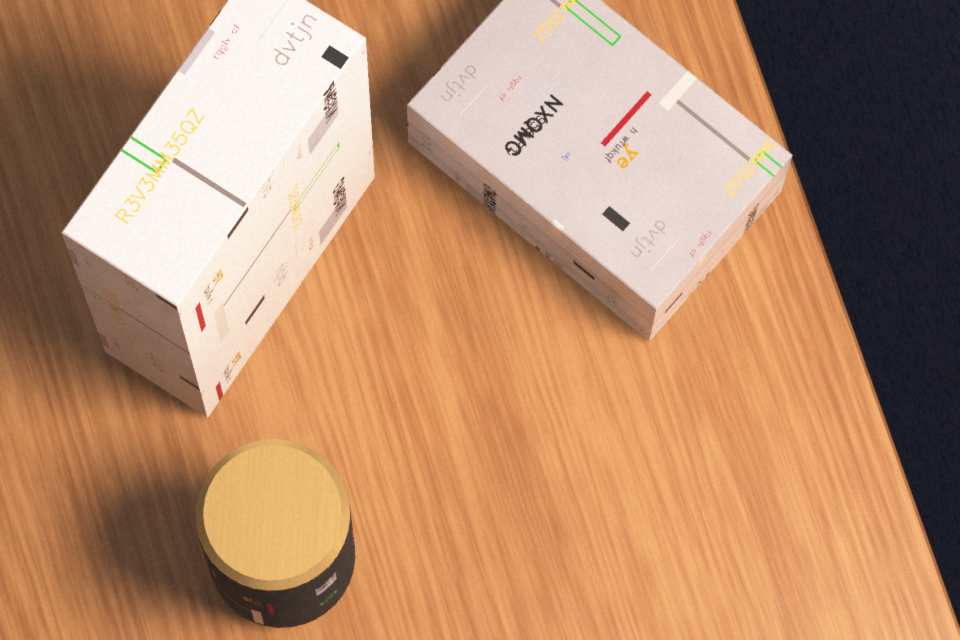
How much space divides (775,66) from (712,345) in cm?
83.2

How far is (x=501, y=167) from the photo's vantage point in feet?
5.878

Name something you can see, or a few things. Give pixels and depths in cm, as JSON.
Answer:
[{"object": "can", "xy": [276, 532], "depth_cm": 169.5}]

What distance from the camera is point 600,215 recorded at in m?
1.786

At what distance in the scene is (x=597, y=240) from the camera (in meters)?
1.782

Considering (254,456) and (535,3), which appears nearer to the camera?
(254,456)

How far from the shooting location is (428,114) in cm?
179.9

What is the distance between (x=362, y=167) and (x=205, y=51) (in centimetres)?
18.8

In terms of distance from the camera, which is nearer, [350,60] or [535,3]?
[350,60]

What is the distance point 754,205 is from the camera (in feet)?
5.932

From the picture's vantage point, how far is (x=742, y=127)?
179.8 centimetres

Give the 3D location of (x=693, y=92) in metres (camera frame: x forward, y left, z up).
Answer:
(1.803, -0.108, 0.115)

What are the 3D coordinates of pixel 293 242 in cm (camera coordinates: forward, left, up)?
(176.5, 9.3, 3.8)

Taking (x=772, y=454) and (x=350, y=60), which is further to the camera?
(x=772, y=454)

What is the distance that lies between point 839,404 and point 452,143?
0.241m

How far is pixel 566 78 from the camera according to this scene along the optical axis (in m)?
1.804

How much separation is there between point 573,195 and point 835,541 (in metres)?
0.222

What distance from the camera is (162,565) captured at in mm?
1803
